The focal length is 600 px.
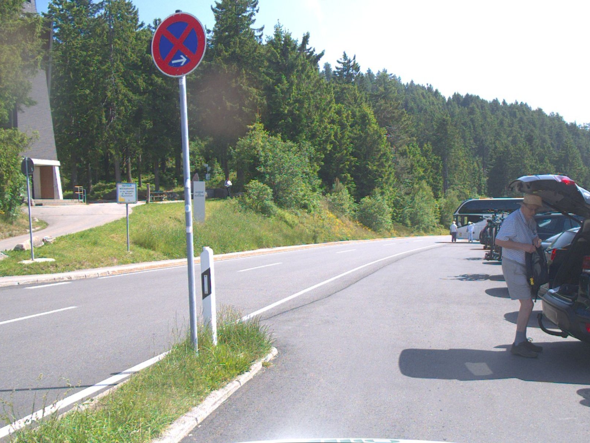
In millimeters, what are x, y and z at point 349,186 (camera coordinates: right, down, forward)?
(6762, -4163, 73465)

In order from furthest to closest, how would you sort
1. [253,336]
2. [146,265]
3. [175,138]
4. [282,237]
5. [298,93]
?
[175,138] → [298,93] → [282,237] → [146,265] → [253,336]

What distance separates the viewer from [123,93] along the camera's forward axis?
201ft

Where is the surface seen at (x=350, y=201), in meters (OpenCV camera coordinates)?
(6.71, -2.32, 71.31)

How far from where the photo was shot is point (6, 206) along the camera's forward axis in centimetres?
2927

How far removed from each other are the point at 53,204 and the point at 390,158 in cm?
4463

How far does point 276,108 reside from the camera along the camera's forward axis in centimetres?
5537

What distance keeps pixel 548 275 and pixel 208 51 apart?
14.0 ft

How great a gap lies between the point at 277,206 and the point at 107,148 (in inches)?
869

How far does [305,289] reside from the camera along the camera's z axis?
12.9m

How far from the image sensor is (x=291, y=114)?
58.4 m

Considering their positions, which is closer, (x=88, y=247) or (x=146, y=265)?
(x=146, y=265)

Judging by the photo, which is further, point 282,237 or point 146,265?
point 282,237

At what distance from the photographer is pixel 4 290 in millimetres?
14445

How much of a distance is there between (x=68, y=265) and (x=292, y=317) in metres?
13.8

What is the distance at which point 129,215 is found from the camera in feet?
117

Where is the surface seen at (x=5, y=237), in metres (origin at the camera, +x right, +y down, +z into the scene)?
(-12.71, 0.65, 26.72)

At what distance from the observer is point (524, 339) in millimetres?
6672

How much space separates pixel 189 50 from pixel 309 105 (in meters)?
54.5

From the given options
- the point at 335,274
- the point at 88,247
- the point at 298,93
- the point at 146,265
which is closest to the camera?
the point at 335,274

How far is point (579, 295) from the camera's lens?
6273 millimetres

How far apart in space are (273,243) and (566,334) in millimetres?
33069

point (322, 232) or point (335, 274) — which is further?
point (322, 232)
